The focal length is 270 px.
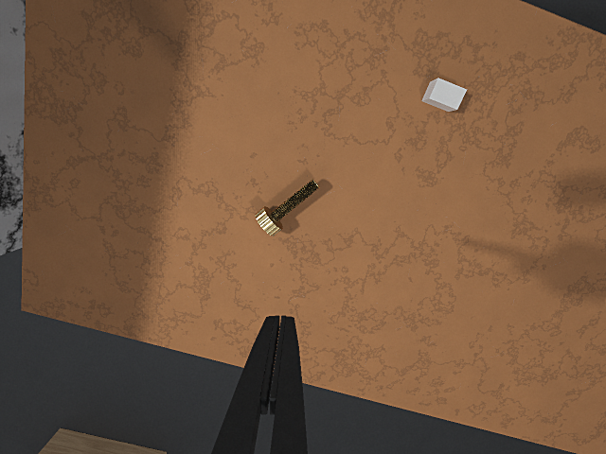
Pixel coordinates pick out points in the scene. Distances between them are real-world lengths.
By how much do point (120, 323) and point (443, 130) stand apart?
21.47 inches

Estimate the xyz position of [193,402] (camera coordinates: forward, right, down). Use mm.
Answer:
(1625, -653, 1048)

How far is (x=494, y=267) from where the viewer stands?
1.301 ft

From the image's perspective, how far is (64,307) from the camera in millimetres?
422

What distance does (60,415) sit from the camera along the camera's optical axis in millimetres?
1664

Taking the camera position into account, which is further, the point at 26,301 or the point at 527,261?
the point at 26,301

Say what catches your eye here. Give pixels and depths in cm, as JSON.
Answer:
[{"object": "bolt", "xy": [273, 218], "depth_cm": 35.0}, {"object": "block", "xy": [444, 95], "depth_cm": 31.0}]

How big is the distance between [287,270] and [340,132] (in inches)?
8.01

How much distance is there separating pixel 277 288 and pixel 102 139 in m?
0.306

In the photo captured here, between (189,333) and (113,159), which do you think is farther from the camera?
(189,333)

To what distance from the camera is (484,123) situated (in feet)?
1.112

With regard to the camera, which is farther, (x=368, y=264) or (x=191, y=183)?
(x=368, y=264)

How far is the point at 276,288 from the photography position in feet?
1.344

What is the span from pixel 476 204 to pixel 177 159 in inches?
15.89

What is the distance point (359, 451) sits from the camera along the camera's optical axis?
173.7cm

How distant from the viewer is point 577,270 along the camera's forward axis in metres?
0.397

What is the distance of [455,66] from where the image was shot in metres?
0.321

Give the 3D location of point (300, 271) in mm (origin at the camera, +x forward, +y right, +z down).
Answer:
(401, -3, 66)
